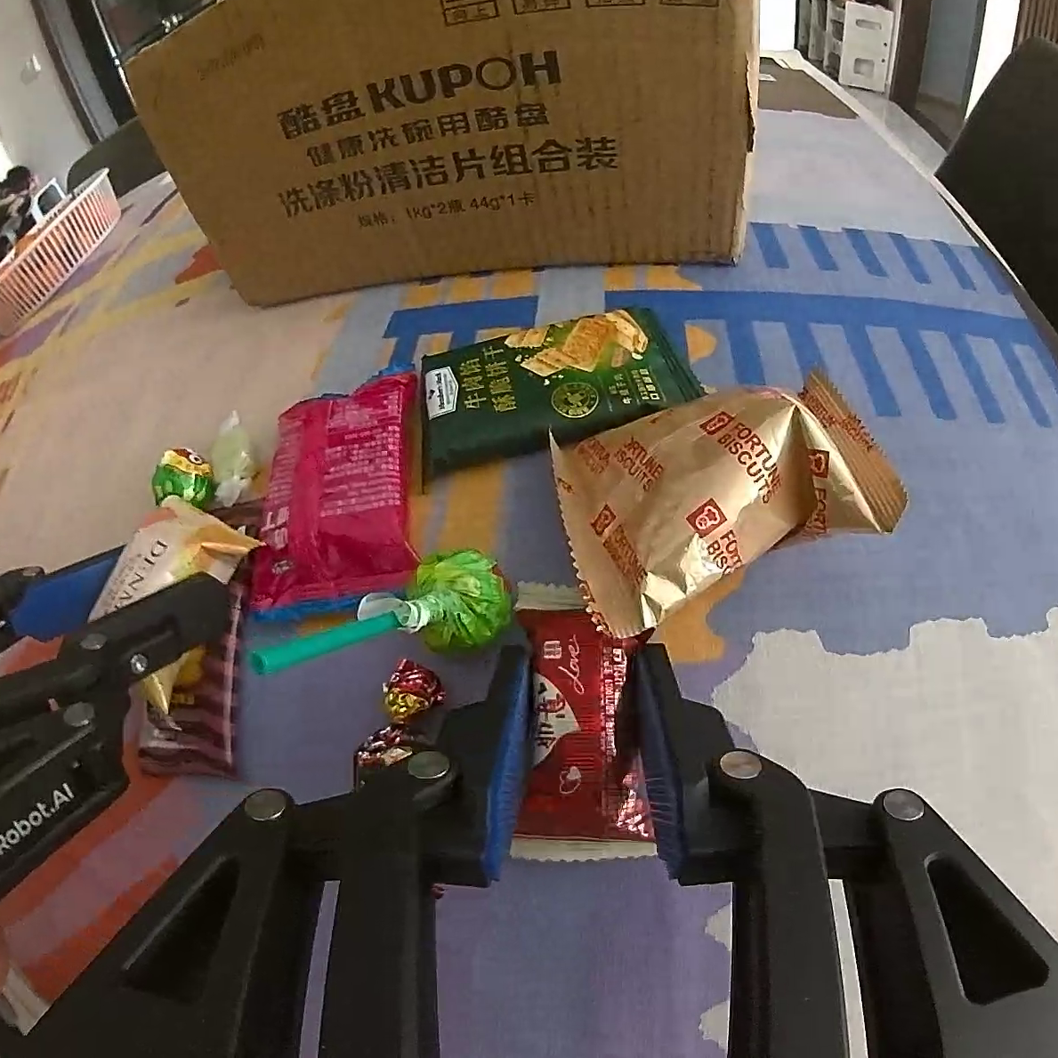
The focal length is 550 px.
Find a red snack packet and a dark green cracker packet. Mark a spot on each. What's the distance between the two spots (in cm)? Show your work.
Red snack packet: pixel (578, 729), depth ~ 10.6 cm
Dark green cracker packet: pixel (552, 391), depth ~ 15.8 cm
Difference across the image ~ 8.0 cm
Depth difference = 15.8 - 10.6 = 5.2 cm
Straight-line distance = sqrt(difference across the image**2 + depth difference**2) = sqrt(8.0**2 + 5.2**2) = 9.5 cm
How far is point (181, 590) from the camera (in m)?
0.110
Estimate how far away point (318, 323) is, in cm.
20.8
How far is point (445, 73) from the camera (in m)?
0.126
